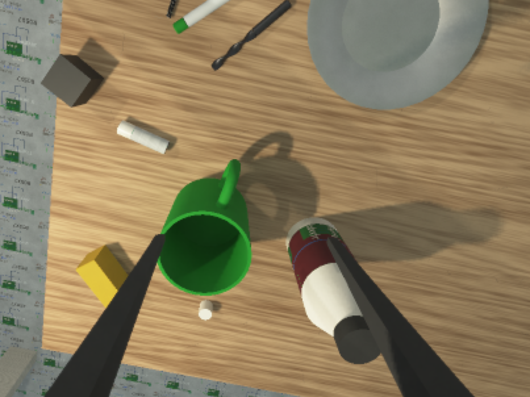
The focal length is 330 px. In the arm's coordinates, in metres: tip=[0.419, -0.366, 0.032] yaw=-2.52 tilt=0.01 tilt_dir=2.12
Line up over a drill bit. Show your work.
Drill bit: at (254, 33)
Spot straight below the gripper: (240, 167)
Gap right in the picture ≈ 0.012 m
Gap up in the picture ≈ 0.111 m
Picture right, in the arm's axes = (cos(yaw), sin(yaw)) = (cos(-2.52), sin(-2.52)) = (-0.813, -0.582)
Picture up, in the arm's axes = (-sin(yaw), cos(yaw)) = (0.582, -0.813)
Move = gap right * picture right + gap up * picture up = 0.012 * (-0.813, -0.582) + 0.111 * (0.582, -0.813) = (0.055, -0.097) m
New position = tip + move = (0.419, -0.366) + (0.055, -0.097) = (0.474, -0.463) m
Length of the move = sqrt(0.055^2 + (-0.097)^2) = 0.112 m
Lined up to begin with (within 0.02 m)? 0.112 >= 0.02, so no
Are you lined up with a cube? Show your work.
Cube: at (71, 80)
Spot straight below the gripper: (240, 167)
Gap right in the picture ≈ -0.148 m
Gap up in the picture ≈ 0.070 m
Picture right, in the arm's axes = (cos(yaw), sin(yaw)) = (cos(-2.52), sin(-2.52)) = (-0.813, -0.582)
Picture up, in the arm's axes = (-sin(yaw), cos(yaw)) = (0.582, -0.813)
Move = gap right * picture right + gap up * picture up = -0.148 * (-0.813, -0.582) + 0.070 * (0.582, -0.813) = (0.161, 0.029) m
New position = tip + move = (0.419, -0.366) + (0.161, 0.029) = (0.580, -0.337) m
Length of the move = sqrt(0.161^2 + 0.029^2) = 0.164 m
Lined up (within 0.02 m)? 0.164 >= 0.02, so no
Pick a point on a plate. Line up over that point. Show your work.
Plate: at (397, 12)
Spot straight below the gripper: (240, 167)
Gap right in the picture ≈ 0.137 m
Gap up in the picture ≈ 0.129 m
Picture right, in the arm's axes = (cos(yaw), sin(yaw)) = (cos(-2.52), sin(-2.52)) = (-0.813, -0.582)
Picture up, in the arm's axes = (-sin(yaw), cos(yaw)) = (0.582, -0.813)
Move = gap right * picture right + gap up * picture up = 0.137 * (-0.813, -0.582) + 0.129 * (0.582, -0.813) = (-0.036, -0.185) m
New position = tip + move = (0.419, -0.366) + (-0.036, -0.185) = (0.383, -0.551) m
Length of the move = sqrt((-0.036)^2 + (-0.185)^2) = 0.188 m
Lined up to begin with (within 0.02 m)? 0.188 >= 0.02, so no
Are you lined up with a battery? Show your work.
Battery: at (142, 137)
Spot straight below the gripper: (240, 167)
Gap right in the picture ≈ -0.094 m
Gap up in the picture ≈ 0.017 m
Picture right, in the arm's axes = (cos(yaw), sin(yaw)) = (cos(-2.52), sin(-2.52)) = (-0.813, -0.582)
Picture up, in the arm's axes = (-sin(yaw), cos(yaw)) = (0.582, -0.813)
Move = gap right * picture right + gap up * picture up = -0.094 * (-0.813, -0.582) + 0.017 * (0.582, -0.813) = (0.086, 0.041) m
New position = tip + move = (0.419, -0.366) + (0.086, 0.041) = (0.505, -0.325) m
Length of the move = sqrt(0.086^2 + 0.041^2) = 0.095 m
Lined up (within 0.02 m)? 0.095 >= 0.02, so no
